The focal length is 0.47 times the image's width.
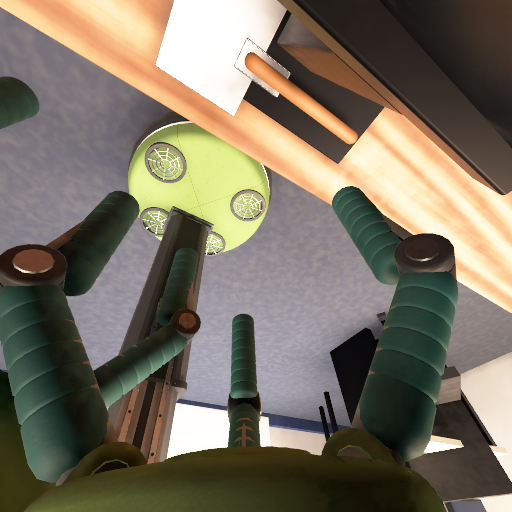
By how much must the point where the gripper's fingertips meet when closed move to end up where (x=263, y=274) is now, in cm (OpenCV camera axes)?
(5.5, 11.6, 144.6)

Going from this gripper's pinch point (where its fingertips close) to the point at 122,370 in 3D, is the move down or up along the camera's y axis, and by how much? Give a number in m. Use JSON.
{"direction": "down", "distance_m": 0.044}

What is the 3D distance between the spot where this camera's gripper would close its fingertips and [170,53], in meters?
0.277

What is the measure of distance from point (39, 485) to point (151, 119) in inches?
45.46

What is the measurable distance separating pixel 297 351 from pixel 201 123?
216.4cm

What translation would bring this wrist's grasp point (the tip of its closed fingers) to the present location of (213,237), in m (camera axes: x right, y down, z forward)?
(-0.170, -0.076, 0.940)

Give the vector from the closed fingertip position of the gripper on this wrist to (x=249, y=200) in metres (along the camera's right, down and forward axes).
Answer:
(-0.016, -0.210, 0.846)

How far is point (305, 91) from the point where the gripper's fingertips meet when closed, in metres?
0.277

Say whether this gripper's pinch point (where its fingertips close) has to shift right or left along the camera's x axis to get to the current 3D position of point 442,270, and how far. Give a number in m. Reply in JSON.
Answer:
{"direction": "right", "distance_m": 0.056}

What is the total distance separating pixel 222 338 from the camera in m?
2.014

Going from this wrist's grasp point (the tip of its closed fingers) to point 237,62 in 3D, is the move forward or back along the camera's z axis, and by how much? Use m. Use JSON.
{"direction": "forward", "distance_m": 0.155}

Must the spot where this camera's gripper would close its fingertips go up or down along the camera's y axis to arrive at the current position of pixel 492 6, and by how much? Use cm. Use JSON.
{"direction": "up", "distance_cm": 5.1}

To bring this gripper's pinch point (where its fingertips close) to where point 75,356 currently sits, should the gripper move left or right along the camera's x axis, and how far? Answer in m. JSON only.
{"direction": "left", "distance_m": 0.032}

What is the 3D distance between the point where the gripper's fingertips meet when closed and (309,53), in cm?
14.5

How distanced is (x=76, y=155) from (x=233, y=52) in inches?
42.60

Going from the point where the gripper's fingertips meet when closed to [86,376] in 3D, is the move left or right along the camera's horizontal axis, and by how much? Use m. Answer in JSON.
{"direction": "left", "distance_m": 0.029}

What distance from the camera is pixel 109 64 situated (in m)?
0.295

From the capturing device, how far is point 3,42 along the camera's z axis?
2.706 ft

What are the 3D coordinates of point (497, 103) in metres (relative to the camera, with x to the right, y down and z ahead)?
(0.085, -0.054, 0.090)

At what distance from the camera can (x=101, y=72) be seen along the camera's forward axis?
0.888 metres
